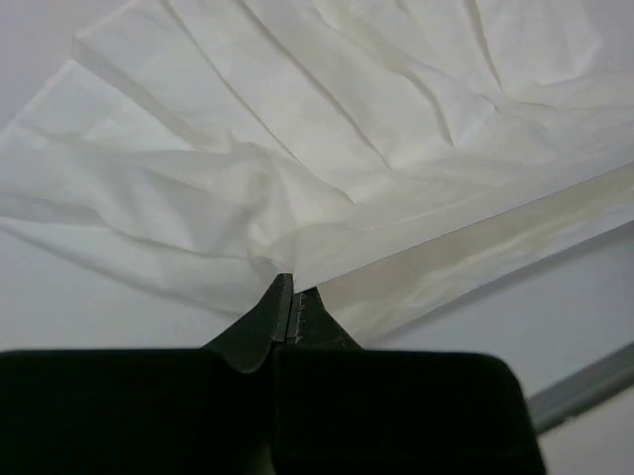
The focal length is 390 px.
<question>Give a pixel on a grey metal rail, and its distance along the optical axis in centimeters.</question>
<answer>(583, 391), 33.6 cm</answer>
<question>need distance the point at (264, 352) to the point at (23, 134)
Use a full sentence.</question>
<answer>As the crow flies, the point at (264, 352) to the point at (23, 134) is 30.6 cm.</answer>
